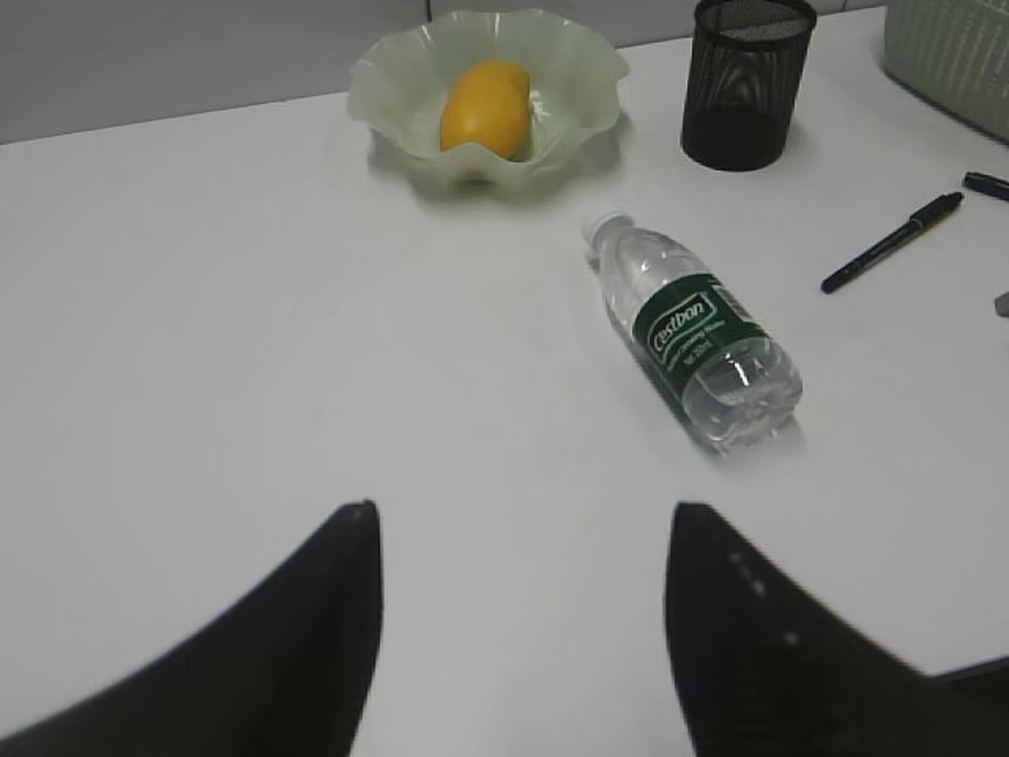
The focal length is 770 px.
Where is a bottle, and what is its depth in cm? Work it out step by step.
Pixel: (733, 379)
Edge pixels: (645, 355), (726, 290)
Span in the image = sqrt((726 - 645)^2 + (355 - 290)^2) = 104 px
Real span: about 5.6 cm
Depth = focal length * real span / span in the image = 770 * 5.6 / 104 = 41.5 cm
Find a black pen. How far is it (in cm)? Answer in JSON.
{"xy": [923, 220], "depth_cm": 52.0}
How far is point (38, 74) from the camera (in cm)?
62.3
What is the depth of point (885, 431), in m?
0.421
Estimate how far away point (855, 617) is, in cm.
35.5
